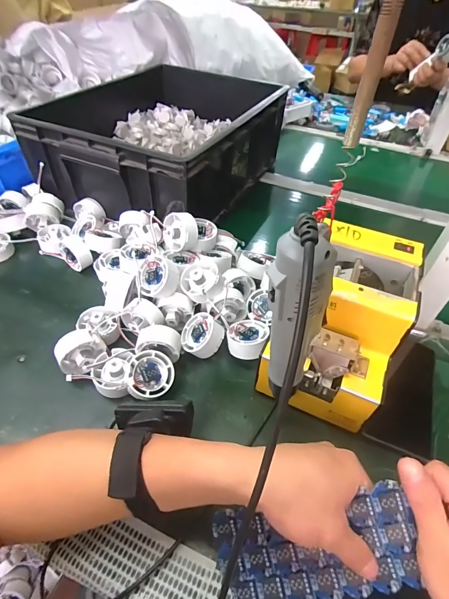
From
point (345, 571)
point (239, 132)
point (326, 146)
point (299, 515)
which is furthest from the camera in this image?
point (326, 146)

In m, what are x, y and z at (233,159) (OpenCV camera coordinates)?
(0.017, -0.262, 0.630)

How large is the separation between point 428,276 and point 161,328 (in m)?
0.338

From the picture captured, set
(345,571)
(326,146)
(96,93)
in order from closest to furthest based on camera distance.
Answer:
1. (345,571)
2. (96,93)
3. (326,146)

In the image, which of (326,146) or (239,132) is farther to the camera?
(326,146)

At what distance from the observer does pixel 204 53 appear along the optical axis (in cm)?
89.4

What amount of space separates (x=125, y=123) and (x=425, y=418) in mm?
799

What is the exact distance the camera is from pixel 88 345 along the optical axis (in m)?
0.408

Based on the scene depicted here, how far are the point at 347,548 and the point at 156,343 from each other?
268 millimetres

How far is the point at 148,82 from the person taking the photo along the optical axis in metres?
0.846

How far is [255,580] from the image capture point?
0.891 feet

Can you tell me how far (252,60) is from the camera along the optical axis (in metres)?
0.951

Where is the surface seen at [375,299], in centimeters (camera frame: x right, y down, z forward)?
(14.5, 0.0, 32.1)

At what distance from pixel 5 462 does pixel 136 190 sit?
0.429m

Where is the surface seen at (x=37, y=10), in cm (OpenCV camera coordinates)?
(-67.7, -104.8, 121.9)

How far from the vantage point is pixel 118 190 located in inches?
25.60

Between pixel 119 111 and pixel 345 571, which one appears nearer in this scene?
pixel 345 571

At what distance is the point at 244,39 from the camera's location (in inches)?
36.94

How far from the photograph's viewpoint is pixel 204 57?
35.21 inches

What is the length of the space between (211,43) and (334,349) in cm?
93.2

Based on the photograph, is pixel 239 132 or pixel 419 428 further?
pixel 239 132

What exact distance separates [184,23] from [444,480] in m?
1.081

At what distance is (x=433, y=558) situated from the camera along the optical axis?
9.16 inches
